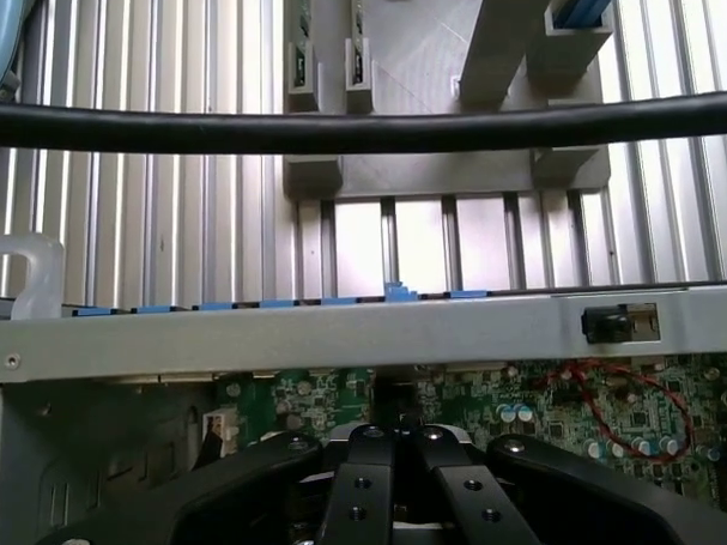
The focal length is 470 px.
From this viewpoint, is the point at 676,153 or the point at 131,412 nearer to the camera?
the point at 131,412

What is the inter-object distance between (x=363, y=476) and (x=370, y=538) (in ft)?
0.07

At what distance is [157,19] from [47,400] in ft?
0.97

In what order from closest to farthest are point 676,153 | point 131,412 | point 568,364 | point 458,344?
point 458,344, point 131,412, point 568,364, point 676,153

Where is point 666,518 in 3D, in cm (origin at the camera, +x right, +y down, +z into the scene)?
(5.0, 4.0, 7.7)

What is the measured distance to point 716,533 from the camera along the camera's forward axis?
0.07 meters

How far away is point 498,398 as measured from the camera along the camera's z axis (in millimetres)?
268

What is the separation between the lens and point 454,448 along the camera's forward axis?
0.11 meters

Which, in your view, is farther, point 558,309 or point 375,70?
point 375,70

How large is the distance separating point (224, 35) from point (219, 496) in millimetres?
332

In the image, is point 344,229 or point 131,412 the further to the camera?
point 344,229

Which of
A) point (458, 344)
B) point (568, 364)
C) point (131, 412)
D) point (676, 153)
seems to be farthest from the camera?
point (676, 153)

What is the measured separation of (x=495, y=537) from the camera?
0.07 m

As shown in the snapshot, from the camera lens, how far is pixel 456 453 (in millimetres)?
104

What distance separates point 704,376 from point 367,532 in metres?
0.27

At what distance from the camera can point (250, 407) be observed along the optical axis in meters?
0.28

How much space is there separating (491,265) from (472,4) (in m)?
0.18

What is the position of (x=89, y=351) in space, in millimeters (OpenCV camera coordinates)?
(-76, 22, 128)

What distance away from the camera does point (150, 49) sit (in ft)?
1.09

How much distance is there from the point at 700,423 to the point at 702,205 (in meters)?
0.14

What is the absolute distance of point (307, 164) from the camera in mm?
275

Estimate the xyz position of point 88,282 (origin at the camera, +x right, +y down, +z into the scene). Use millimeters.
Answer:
(-182, 6, 306)

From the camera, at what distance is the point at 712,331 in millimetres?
122
